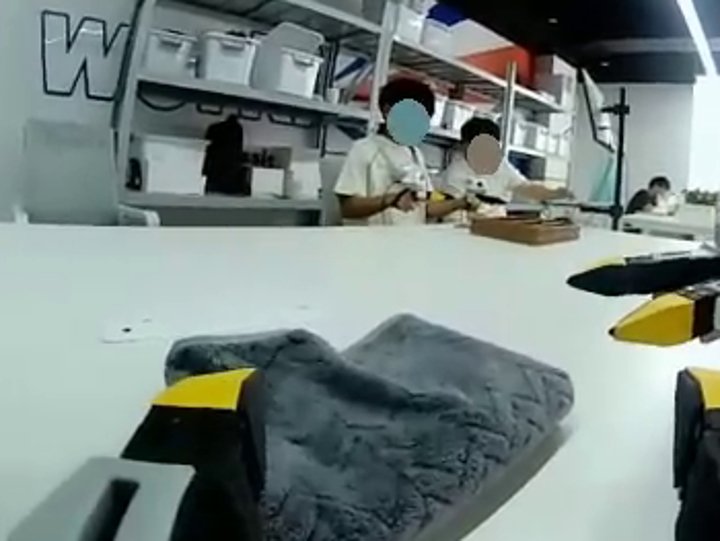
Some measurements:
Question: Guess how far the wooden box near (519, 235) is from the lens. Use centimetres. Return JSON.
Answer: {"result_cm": 125.8}

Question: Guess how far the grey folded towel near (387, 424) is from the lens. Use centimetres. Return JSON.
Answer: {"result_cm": 23.3}

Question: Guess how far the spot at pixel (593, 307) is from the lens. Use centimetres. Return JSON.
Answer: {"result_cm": 61.8}

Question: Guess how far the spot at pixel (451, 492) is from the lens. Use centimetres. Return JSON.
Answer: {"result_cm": 19.6}

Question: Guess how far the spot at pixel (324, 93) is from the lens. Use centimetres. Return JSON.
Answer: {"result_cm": 293.1}

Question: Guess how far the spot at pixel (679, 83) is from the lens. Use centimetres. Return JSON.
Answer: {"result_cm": 420.3}

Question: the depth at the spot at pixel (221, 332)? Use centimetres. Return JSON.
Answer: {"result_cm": 44.9}

